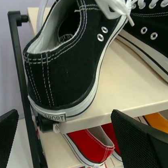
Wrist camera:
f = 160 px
Q1. Fingertips: closer than 7 cm to the black sneakers seen at (59, 72)? (Y/N)
A1. Y

